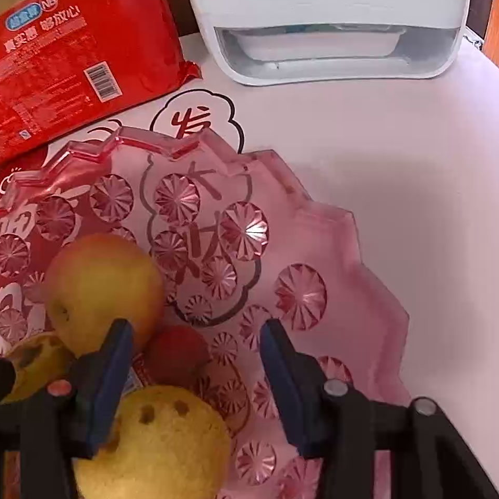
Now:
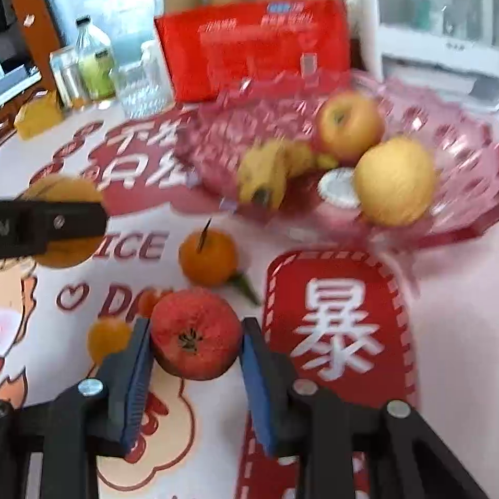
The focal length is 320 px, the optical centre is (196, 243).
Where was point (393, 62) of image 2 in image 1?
[242, 34]
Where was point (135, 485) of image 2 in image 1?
out of view
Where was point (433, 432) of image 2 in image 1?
on the gripper
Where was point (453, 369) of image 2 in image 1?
out of view
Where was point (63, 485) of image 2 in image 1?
on the gripper
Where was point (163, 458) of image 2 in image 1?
out of view
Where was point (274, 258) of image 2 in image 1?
hidden
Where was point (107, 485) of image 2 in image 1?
out of view
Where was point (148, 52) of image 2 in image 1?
out of view
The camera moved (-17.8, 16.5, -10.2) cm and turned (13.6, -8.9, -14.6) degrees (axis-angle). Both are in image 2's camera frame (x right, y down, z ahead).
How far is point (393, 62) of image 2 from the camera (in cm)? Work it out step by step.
In image 1: (242, 34)
Lens distortion: too large to triangulate
Depth by eye ~ 34.2 cm
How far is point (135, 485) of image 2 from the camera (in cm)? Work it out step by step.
In image 1: out of view, so can't triangulate
Depth by eye ~ 13.3 cm
